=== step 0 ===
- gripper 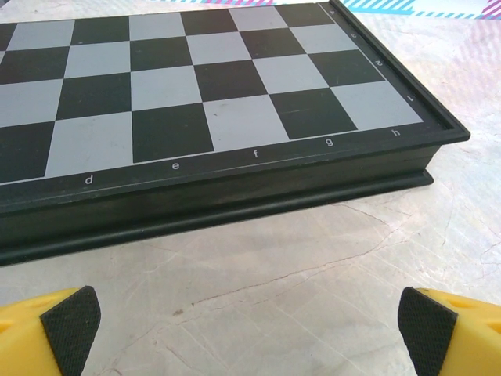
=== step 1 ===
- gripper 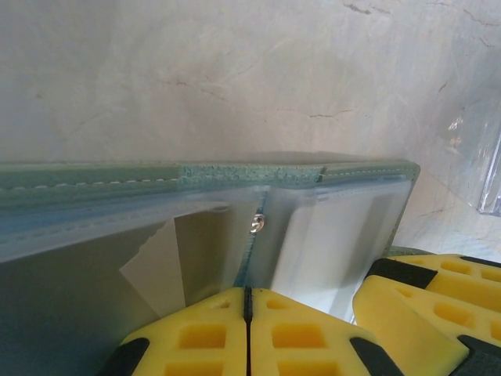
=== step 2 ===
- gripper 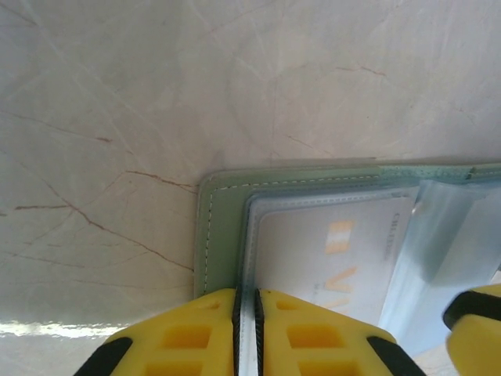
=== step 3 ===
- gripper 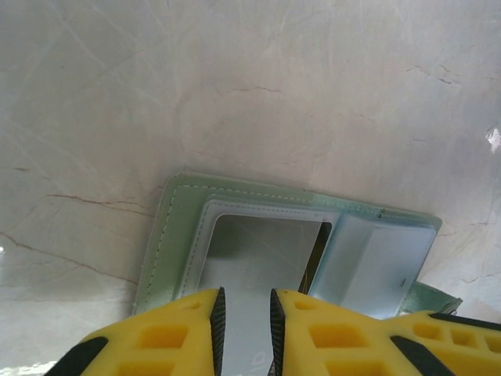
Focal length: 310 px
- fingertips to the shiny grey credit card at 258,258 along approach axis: 2.0 centimetres.
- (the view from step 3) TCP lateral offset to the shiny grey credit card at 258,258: Right 0.4 centimetres.
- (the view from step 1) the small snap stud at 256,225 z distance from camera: 8.3 centimetres.
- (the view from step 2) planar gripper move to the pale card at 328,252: Right 2.6 centimetres, up 1.1 centimetres.
